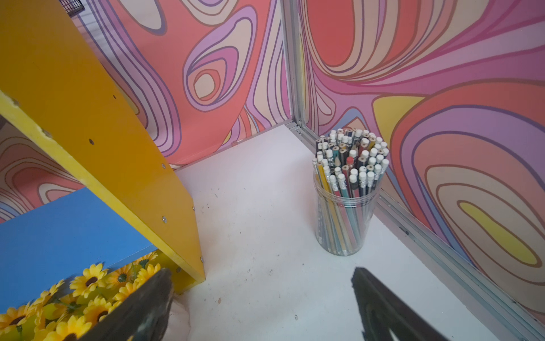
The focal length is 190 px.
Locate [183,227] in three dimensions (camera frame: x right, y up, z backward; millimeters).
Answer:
(-144, -96, -345)

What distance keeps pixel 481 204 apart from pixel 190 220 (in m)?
0.475

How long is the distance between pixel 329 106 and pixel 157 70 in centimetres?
44.7

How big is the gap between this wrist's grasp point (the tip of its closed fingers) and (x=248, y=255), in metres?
0.286

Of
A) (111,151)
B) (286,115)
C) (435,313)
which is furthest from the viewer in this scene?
(286,115)

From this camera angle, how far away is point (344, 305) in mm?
281

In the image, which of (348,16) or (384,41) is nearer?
(384,41)

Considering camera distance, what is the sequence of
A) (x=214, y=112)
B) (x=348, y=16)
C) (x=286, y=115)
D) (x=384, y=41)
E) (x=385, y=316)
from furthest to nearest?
(x=286, y=115)
(x=214, y=112)
(x=348, y=16)
(x=384, y=41)
(x=385, y=316)

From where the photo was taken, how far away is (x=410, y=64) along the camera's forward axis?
271 mm

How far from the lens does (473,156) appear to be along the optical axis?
0.244 m

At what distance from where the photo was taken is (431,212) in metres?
0.336

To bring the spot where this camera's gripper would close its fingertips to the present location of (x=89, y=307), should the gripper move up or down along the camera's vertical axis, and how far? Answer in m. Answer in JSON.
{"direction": "down", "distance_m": 0.094}

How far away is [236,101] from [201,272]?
0.440m

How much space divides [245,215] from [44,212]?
1.202 ft

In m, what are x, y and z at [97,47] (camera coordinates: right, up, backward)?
(-0.364, 0.250, -0.416)

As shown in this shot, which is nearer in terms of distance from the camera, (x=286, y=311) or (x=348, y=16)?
(x=286, y=311)

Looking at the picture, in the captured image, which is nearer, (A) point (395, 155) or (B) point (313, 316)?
(B) point (313, 316)

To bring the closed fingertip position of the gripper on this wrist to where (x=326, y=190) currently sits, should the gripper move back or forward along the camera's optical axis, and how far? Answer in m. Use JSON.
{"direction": "forward", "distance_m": 0.146}

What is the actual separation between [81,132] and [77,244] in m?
0.194

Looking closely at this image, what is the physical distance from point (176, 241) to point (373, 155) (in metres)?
0.290

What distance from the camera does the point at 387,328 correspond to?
0.235 feet

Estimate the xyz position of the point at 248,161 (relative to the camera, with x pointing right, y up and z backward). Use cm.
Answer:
(-4.3, 2.3, -54.8)

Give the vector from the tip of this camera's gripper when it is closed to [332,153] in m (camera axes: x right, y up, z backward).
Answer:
(0.081, 0.069, -0.130)

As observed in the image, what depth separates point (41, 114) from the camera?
0.146m

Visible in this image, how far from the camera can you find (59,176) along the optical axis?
0.517m

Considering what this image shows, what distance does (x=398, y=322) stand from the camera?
0.208 feet

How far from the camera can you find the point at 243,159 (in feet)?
1.840
